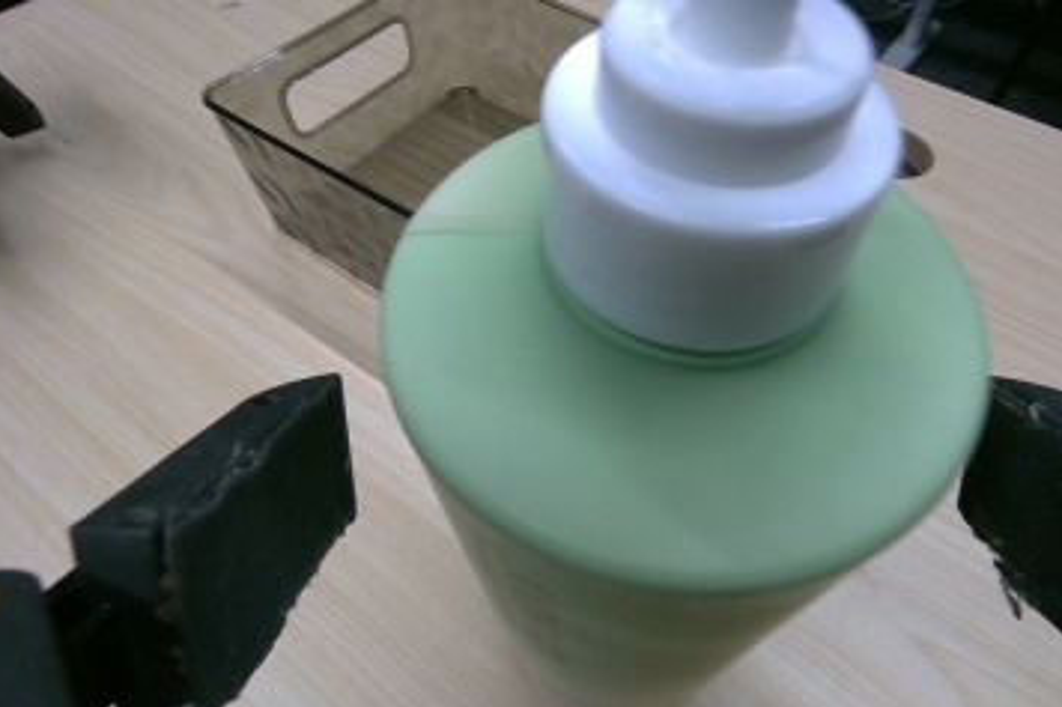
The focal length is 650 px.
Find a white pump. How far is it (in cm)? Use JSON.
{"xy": [720, 120], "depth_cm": 5.4}
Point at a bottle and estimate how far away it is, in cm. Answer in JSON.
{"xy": [684, 338], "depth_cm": 7.2}
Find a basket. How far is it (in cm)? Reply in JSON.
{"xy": [350, 210], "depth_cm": 26.3}
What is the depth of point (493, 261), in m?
0.085
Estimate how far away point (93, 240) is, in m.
0.328
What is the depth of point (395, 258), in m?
0.088
